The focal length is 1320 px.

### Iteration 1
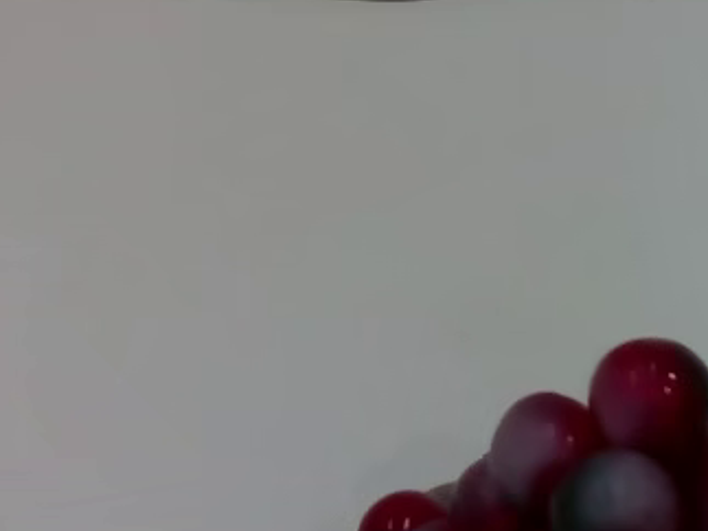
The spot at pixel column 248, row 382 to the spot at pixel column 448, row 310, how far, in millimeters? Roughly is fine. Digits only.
55
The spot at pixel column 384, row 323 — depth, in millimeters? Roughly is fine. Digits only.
328
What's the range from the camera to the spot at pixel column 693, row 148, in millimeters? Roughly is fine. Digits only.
390
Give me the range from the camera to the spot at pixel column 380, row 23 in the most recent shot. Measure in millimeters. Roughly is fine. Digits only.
456

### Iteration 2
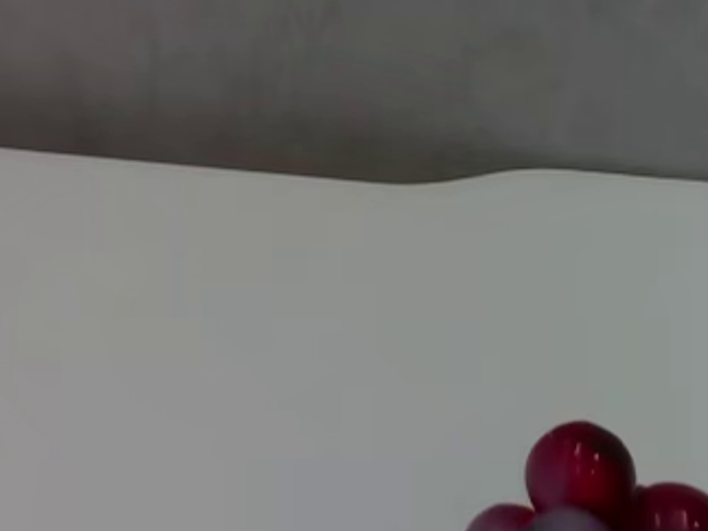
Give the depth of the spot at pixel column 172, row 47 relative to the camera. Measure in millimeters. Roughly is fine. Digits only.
505
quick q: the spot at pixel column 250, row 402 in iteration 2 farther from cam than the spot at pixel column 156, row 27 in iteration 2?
No.
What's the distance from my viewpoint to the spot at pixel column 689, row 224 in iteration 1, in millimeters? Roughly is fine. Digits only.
360
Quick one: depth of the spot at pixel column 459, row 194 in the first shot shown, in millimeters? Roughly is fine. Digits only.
373
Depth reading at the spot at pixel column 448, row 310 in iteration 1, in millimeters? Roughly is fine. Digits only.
332
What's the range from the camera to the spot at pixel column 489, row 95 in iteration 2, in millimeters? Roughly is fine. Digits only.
490
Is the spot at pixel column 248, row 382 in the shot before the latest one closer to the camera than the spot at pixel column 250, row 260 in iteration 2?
Yes.
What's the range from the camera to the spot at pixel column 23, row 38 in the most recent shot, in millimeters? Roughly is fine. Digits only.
517
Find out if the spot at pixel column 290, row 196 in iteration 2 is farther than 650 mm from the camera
No.
